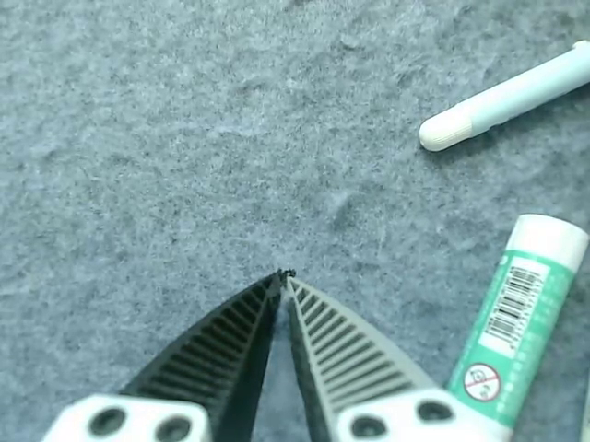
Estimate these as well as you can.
Between pixel (527,277) and pixel (102,162), the object deeper in the scene is pixel (102,162).
From the look of it, pixel (289,111) is 14.7 centimeters from the camera.
Pixel (568,417) has a depth from the camera of 13.0 centimeters.
Straight-line distance, pixel (568,417) to pixel (224,127): 14.7 centimeters.
The camera is separated from pixel (292,220) by 14.1 centimeters.
